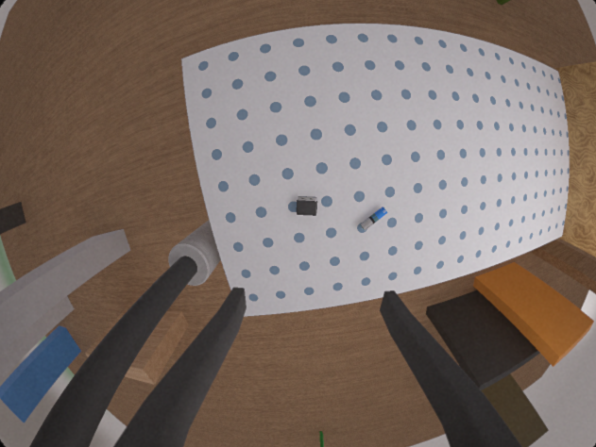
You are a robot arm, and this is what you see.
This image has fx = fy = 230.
Determine whether the point at (119, 107) or the battery near (373, 218) is closer to the camera. Answer in a sentence. The battery near (373, 218) is closest.
What's the camera depth reading for the point at (73, 150)? Answer in a sentence. The depth is 99.6 centimeters.
How much more depth does the point at (369, 380) have than the point at (412, 278)? Tell me briefly. Just about 107.9 centimeters.
Tell me if the point at (256, 376) is farther away than the plug near (306, 206). yes
Would the point at (142, 194) be more than 50 centimeters from the camera in this shot? yes
